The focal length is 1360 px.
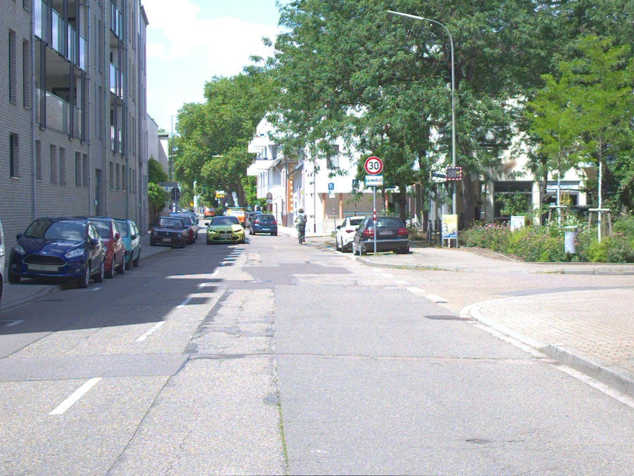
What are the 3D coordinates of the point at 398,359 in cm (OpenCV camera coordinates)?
(88, 129, 1450)

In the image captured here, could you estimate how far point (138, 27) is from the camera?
6890cm

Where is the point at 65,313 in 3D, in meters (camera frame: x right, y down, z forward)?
(-3.99, 1.19, 21.56)

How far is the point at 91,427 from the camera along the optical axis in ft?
32.1

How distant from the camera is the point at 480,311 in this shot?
2137 cm

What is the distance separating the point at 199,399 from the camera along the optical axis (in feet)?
36.6

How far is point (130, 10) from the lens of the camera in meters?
68.7

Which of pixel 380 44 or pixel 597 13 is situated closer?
pixel 380 44

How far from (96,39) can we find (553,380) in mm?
43987

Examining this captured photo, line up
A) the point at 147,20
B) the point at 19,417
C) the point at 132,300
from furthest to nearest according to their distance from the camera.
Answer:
1. the point at 147,20
2. the point at 132,300
3. the point at 19,417

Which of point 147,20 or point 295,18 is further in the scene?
point 147,20

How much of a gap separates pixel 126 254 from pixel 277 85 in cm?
3133

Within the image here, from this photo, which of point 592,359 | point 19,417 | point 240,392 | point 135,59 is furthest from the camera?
point 135,59

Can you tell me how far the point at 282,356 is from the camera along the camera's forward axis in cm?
1456

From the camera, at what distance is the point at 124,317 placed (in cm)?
2043

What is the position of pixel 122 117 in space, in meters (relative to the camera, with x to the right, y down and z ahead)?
(-8.85, -5.42, 61.69)

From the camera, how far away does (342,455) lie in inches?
342

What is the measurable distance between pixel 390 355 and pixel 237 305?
831cm

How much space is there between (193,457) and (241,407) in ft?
7.29

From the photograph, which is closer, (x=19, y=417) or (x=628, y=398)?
(x=19, y=417)

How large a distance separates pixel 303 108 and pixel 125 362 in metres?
44.7

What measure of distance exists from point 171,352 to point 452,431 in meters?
5.82

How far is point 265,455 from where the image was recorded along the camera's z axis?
8.42m
